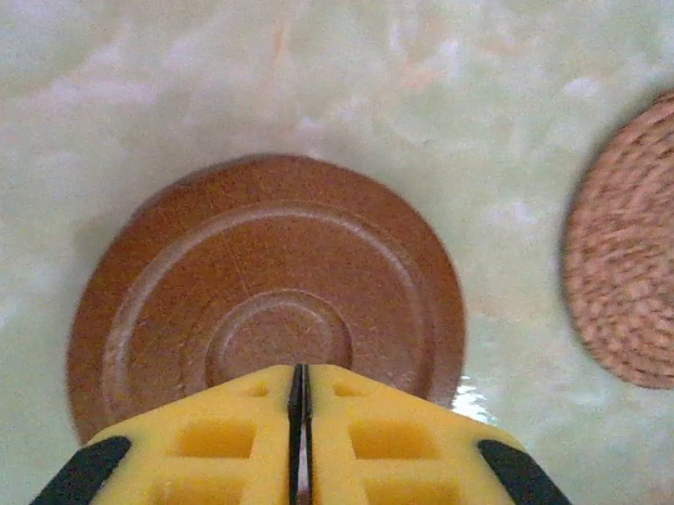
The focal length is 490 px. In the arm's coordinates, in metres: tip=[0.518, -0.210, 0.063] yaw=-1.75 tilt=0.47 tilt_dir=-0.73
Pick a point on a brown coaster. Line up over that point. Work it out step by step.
Brown coaster: pixel (632, 229)
Where the gripper would land: (269, 301)
Error right in the picture ≈ 0.121 m
Error up in the picture ≈ 0.014 m
Picture right, in the arm's axes = (cos(yaw), sin(yaw)) = (cos(-1.75), sin(-1.75)) = (-0.178, -0.984)
Picture up, in the arm's axes = (-sin(yaw), cos(yaw)) = (0.984, -0.178)
Move = error right × picture right + error up × picture up = 0.121 × (-0.178, -0.984) + 0.014 × (0.984, -0.178) = (-0.008, -0.122) m
New position = tip + move = (0.518, -0.210) + (-0.008, -0.122) = (0.510, -0.332) m
Distance to move = √((-0.008)² + (-0.122)²) = 0.122 m
Lined up to begin with (within 0.02 m)? 0.122 ≥ 0.02, so no
